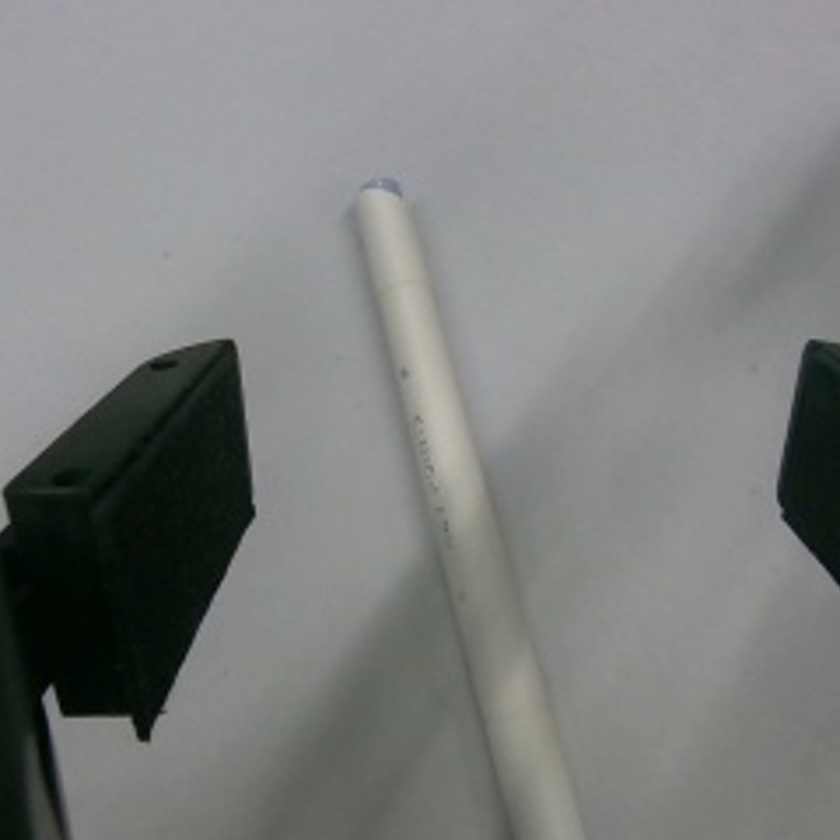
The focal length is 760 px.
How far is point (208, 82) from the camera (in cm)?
19.7
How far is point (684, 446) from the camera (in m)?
0.175
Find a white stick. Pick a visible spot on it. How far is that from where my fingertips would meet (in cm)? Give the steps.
Where the fingertips would meet: at (529, 433), depth ≈ 11.2 cm
White stick: at (530, 768), depth ≈ 13.9 cm
Ahead = object depth − fingertip depth = 13.9 − 11.2 = 2.7 cm
Right of the fingertips ≈ 0.3 cm
Down from the fingertips ≈ 6.2 cm
Total distance = √(ahead² + right² + down²) = √(2.7² + 0.3² + 6.2²) = 6.8 cm
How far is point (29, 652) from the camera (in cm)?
6.4
